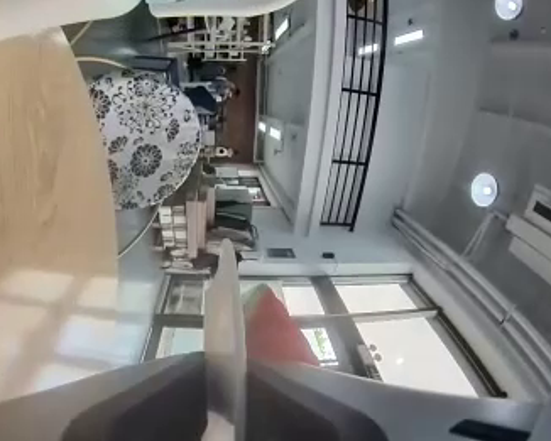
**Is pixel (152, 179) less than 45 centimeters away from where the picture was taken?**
No

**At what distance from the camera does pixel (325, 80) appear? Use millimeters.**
3927 millimeters

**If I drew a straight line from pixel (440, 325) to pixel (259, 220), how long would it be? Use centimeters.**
355.8 centimeters

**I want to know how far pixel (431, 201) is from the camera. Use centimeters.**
477.0 centimeters

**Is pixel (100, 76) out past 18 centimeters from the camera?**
Yes

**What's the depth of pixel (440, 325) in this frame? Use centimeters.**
357.7 centimeters

